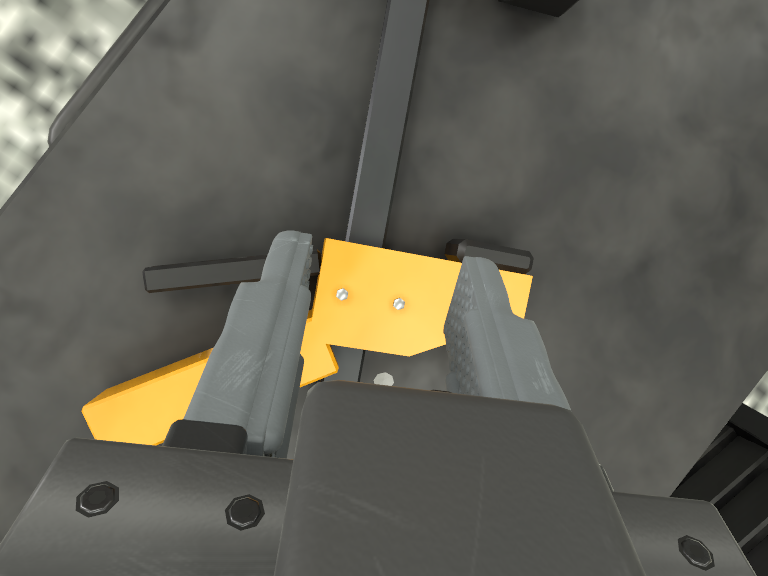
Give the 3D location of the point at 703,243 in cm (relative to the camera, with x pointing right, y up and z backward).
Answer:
(18.9, 2.6, -30.3)

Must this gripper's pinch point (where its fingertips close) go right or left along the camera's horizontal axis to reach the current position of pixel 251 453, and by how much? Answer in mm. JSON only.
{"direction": "left", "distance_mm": 22}

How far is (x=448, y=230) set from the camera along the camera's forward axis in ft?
0.921

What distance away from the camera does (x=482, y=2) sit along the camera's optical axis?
0.888 feet

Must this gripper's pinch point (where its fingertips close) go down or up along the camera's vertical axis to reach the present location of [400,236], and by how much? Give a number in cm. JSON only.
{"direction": "up", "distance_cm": 2.6}

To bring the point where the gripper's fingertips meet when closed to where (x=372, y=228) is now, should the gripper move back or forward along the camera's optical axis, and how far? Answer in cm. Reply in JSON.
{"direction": "forward", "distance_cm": 9.9}

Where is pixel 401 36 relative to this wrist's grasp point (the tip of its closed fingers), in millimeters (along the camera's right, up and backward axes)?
(9, 121, -91)

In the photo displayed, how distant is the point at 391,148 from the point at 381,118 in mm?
15

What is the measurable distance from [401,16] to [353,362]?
0.564 ft

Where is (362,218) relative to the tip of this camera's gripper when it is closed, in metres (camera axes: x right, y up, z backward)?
(-0.010, 0.033, -0.097)

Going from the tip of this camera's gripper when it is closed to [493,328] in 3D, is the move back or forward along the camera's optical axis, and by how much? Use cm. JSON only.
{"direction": "back", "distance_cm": 3.4}

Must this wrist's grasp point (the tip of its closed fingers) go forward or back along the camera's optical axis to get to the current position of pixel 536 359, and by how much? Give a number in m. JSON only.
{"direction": "back", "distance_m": 0.042}

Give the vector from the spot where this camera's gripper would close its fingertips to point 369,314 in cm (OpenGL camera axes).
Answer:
(-0.6, -1.4, -9.1)

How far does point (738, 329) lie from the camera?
12.27 inches

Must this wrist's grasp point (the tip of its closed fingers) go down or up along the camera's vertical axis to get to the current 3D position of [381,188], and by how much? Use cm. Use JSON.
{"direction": "up", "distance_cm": 4.8}

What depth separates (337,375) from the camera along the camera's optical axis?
10.31 inches

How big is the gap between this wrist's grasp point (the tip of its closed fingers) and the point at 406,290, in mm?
93

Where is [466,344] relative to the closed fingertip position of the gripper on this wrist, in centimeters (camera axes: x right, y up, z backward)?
(2.3, -1.7, 2.1)

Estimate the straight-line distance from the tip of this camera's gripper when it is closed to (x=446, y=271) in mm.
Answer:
99
